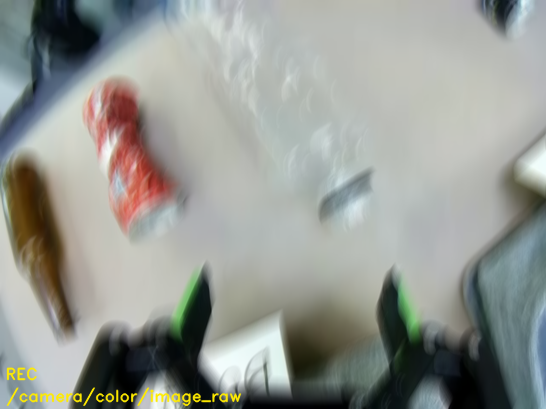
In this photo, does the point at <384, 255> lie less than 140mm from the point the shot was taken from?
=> Nope
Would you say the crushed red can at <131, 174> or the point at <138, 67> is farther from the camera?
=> point at <138, 67>
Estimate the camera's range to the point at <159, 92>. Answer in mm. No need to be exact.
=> 275
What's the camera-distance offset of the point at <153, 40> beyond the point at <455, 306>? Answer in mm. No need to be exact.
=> 69
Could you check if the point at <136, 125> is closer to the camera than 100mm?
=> Nope
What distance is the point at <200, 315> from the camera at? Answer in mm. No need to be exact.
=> 126
